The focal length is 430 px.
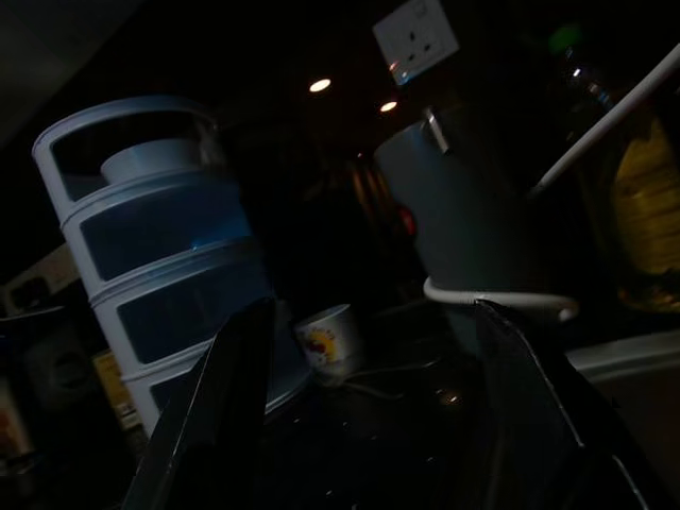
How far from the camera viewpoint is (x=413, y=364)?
484 millimetres

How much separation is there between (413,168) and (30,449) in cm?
70.9

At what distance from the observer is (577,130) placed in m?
0.38

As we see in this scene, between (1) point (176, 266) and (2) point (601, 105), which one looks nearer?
(2) point (601, 105)

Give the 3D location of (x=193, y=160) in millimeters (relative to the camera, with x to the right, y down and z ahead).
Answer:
(-190, -113, 562)

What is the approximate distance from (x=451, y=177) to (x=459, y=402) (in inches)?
7.72

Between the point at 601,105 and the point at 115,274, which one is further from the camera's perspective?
the point at 115,274

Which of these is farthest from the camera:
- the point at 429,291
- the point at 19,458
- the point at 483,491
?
the point at 19,458

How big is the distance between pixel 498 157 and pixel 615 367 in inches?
8.19

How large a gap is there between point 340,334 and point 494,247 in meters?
0.23

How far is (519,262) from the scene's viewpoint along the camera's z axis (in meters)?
0.40

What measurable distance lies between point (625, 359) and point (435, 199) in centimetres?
21.1

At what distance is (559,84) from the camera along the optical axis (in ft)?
1.25

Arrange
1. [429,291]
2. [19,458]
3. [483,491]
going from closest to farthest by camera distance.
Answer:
[483,491]
[429,291]
[19,458]

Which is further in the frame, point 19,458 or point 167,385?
point 19,458

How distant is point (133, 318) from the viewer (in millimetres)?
492

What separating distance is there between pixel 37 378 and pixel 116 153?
1.361 ft

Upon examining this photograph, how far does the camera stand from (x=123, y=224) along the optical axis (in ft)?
1.71

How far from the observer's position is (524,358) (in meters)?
0.08

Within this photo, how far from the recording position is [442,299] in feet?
1.40

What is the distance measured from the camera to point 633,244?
38.3 centimetres

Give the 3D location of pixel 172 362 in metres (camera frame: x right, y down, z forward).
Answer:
(-0.186, 0.129, 0.478)

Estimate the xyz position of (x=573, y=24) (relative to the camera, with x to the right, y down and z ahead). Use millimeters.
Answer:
(201, -191, 369)
